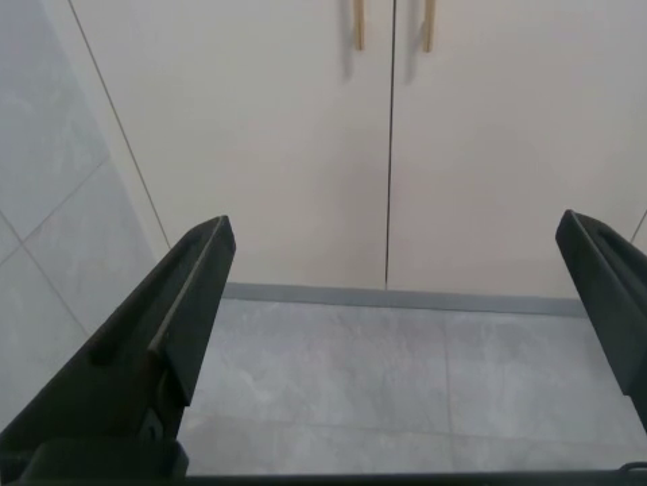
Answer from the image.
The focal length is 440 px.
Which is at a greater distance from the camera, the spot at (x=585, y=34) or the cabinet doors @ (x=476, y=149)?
cabinet doors @ (x=476, y=149)

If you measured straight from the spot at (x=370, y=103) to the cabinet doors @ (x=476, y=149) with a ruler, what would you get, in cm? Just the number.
17.0

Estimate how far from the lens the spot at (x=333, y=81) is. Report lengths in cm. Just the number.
59.4

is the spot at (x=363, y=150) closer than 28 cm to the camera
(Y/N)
N.

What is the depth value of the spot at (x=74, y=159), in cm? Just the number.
65.7

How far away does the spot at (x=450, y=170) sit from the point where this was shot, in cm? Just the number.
66.0

